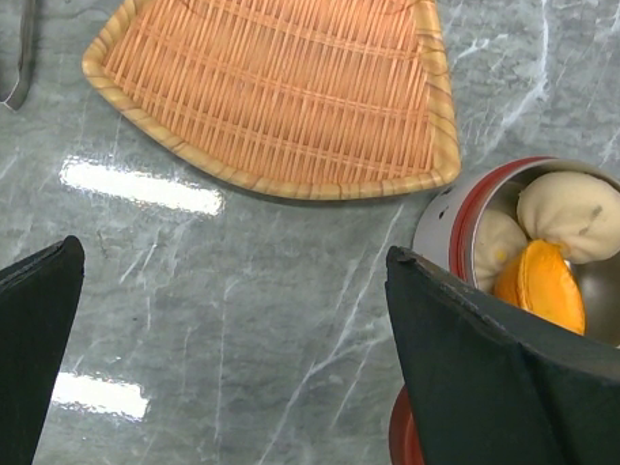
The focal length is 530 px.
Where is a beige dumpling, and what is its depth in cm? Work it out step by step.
Pixel: (574, 210)
Edges: (557, 244), (598, 178)
Size in the image = √((598 - 557)² + (244 - 178)²) = 78 px
True size ≈ 4.2 cm
Depth = focal length · true size / size in the image = 530 · 4.2 / 78 = 28.5 cm
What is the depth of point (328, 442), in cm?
33.4
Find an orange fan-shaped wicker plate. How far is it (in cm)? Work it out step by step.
Pixel: (275, 52)
Edges: (83, 64), (435, 14)
Size in the image = √((435 - 83)² + (64 - 14)²) = 356 px
True size ≈ 21.8 cm
Depth = focal length · true size / size in the image = 530 · 21.8 / 356 = 32.5 cm
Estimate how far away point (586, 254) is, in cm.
28.8
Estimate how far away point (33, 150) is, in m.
0.334
